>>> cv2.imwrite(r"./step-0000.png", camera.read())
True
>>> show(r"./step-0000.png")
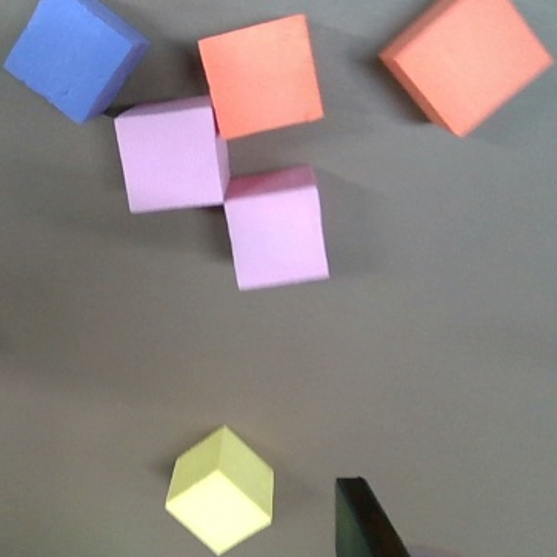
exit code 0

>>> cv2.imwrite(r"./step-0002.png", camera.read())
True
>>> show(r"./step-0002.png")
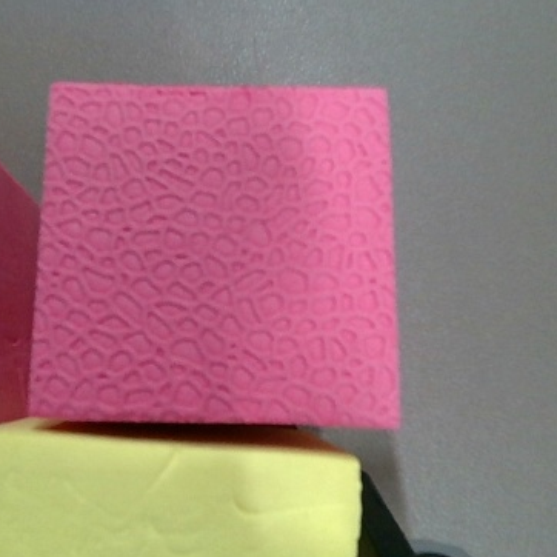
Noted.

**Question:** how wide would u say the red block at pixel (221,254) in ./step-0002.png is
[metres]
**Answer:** roughly 0.060 metres

